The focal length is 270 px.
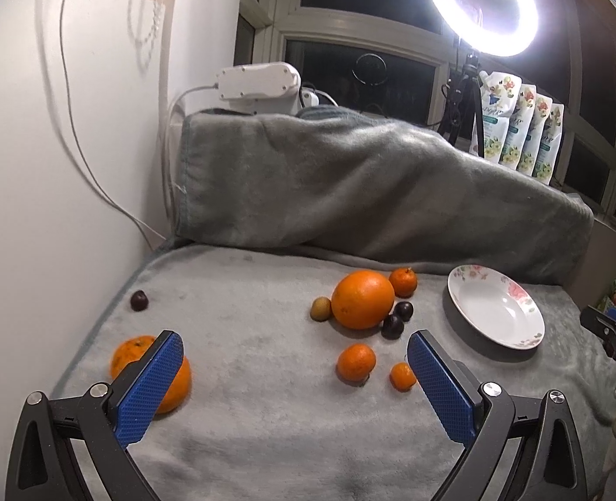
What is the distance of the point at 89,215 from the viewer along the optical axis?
0.725ft

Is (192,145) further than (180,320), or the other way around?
(192,145)

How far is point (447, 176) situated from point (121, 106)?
0.437 metres

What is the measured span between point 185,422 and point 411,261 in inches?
15.02

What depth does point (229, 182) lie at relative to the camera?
1.183 feet

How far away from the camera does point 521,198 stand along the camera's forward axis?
1.112 feet

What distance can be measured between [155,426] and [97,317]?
6.51 inches

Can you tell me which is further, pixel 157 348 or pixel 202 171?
pixel 202 171

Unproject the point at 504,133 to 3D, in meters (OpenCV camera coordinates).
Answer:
(0.435, -0.256, 0.431)

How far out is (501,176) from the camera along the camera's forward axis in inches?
12.97

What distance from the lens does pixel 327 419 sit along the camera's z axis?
19.6 centimetres

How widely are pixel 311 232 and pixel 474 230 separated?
26.2 cm

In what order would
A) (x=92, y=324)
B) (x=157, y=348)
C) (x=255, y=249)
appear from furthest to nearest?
(x=255, y=249), (x=92, y=324), (x=157, y=348)

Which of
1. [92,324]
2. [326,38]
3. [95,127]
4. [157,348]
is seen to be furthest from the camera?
[326,38]

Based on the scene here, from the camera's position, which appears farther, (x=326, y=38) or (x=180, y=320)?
(x=326, y=38)

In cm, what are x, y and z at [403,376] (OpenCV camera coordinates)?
(9.1, 11.8, 22.3)

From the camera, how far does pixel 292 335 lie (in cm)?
27.5

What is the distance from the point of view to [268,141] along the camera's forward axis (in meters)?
0.332

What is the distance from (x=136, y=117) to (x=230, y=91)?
141 mm

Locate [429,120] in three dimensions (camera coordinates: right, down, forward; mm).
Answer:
(533, -561, 982)

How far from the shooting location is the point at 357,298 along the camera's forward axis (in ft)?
0.876

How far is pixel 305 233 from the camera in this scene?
37.7 centimetres

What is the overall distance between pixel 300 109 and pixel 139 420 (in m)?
0.367
